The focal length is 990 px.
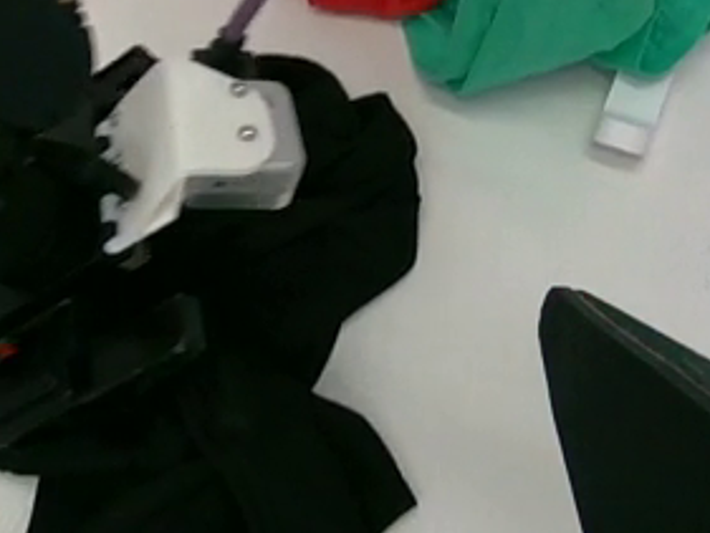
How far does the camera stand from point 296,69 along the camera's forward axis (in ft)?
1.856

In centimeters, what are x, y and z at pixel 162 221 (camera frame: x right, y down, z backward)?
(-6.6, -1.6, -33.4)

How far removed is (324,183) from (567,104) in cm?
15.6

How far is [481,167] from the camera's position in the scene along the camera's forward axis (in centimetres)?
56.4

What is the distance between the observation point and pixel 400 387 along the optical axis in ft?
1.658

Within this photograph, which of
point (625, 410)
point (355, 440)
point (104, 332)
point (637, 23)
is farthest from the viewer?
point (637, 23)

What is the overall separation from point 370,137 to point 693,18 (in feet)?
0.619

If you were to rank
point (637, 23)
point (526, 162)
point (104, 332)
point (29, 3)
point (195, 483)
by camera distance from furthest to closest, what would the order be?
point (526, 162)
point (637, 23)
point (195, 483)
point (104, 332)
point (29, 3)

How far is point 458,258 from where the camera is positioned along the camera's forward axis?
538 millimetres

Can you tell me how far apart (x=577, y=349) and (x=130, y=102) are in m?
0.254

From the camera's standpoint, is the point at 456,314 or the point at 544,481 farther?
the point at 456,314

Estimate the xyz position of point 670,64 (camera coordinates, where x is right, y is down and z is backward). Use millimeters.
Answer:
(172, -111, -550)

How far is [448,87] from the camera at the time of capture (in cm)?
56.7

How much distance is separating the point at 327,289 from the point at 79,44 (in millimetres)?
250

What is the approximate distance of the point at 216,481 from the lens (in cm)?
44.1

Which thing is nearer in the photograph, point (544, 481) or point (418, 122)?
point (544, 481)

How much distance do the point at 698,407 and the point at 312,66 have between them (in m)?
0.485

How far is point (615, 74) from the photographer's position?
0.587m

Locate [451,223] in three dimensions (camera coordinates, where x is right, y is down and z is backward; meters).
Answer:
(0.052, -0.024, -0.548)

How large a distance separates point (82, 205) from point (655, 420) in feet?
0.893

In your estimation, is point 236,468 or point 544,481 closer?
point 236,468

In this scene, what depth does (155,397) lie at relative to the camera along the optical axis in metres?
0.445

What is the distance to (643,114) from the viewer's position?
0.550m
